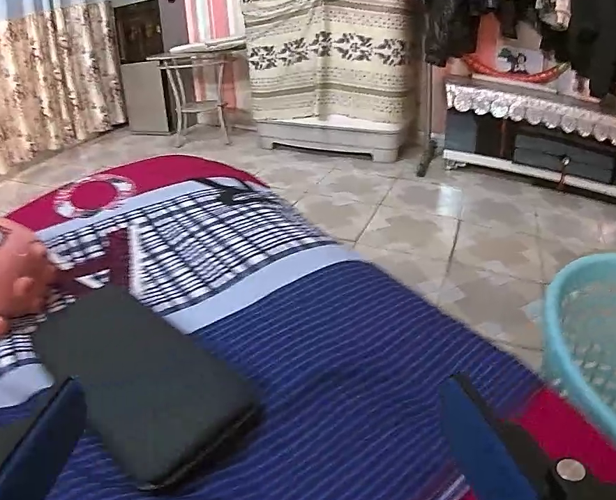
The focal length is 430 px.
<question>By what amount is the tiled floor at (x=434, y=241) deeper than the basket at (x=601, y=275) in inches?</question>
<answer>40.2 inches</answer>
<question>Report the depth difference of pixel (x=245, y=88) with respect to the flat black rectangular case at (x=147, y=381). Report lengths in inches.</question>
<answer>84.7 inches</answer>
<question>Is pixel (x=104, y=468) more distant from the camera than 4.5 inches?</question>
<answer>yes</answer>
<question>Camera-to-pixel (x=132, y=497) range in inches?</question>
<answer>6.4 inches</answer>
